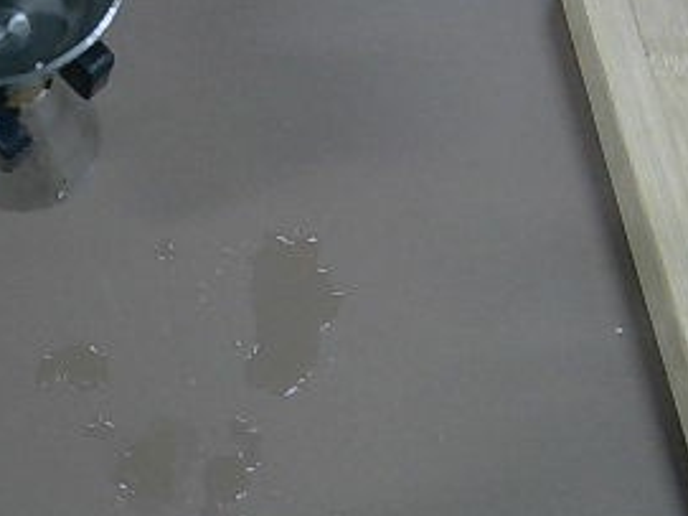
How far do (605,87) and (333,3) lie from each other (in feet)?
0.368

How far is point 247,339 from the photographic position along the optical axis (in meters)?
0.415

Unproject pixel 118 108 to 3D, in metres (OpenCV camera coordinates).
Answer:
(-0.086, -0.057, 0.443)

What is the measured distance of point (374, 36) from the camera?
0.478 meters

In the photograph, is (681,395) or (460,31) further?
(460,31)

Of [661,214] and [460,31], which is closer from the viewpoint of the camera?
[661,214]

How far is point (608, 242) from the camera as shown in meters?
0.459

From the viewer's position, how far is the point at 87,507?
0.380 m

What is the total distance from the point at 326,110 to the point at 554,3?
114 millimetres

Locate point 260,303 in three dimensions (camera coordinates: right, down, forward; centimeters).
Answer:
(-3.0, 1.6, 42.2)

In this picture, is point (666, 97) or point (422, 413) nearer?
point (422, 413)

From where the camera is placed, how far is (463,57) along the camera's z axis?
0.482m

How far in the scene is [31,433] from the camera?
1.269ft

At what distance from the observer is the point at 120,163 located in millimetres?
434

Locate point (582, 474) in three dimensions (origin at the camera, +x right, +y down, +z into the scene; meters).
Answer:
(0.082, 0.075, 0.419)

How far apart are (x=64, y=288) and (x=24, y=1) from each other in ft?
0.609

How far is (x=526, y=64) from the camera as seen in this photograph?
486 millimetres

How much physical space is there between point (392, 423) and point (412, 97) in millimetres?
134

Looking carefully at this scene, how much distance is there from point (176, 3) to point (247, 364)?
0.507ft

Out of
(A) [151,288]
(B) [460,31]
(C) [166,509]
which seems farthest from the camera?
(B) [460,31]

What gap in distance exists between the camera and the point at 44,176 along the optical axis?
27.0cm

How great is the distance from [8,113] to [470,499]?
0.758 feet

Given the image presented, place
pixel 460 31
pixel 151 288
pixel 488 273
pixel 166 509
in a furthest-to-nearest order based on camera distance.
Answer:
1. pixel 460 31
2. pixel 488 273
3. pixel 151 288
4. pixel 166 509
